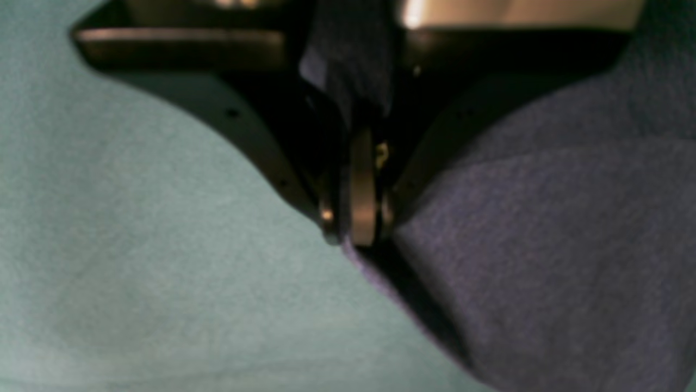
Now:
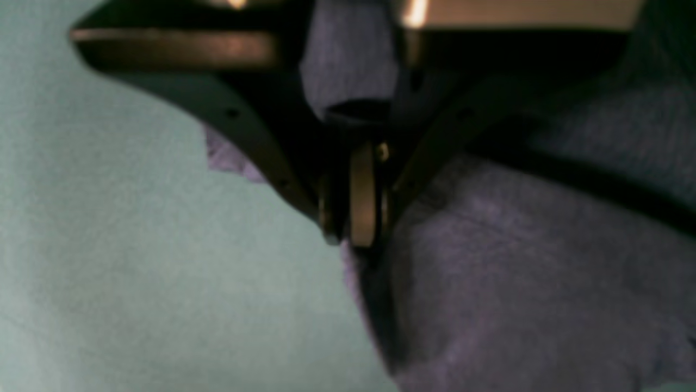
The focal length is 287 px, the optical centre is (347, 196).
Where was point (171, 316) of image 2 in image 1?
[199, 294]
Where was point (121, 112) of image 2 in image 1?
[35, 18]
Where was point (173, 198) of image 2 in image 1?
[131, 109]
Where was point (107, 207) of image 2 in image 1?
[55, 165]
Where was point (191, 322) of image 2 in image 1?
[230, 291]
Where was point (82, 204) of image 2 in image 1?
[26, 178]
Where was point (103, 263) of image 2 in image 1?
[81, 254]
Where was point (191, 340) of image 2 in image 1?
[240, 317]
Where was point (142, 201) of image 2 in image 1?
[94, 133]
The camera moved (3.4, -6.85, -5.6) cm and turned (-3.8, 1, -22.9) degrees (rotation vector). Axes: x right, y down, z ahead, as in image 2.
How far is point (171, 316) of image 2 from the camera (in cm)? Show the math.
Match in image 1: (199, 294)
Lens distortion: small
Without the rotation = (199, 294) rotated by (3.8, -1, 22.9) degrees = (172, 209)
Shift in y = 209 - 316 = -107 px
Pixels from centre = 209 - 196 = 13 px
Depth = (focal length * move down - pixels from centre * move ahead) / shift = (287 * (-6.85) - 13 * (-5.6)) / (-107) = (-1965.95 - (-72.8)) / (-107) = -1893.15 / (-107) = 17.7 cm
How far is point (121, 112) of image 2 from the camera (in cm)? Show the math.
Match in image 1: (35, 18)
Lens distortion: too large to triangulate
Depth by eye ~ 14.8 cm
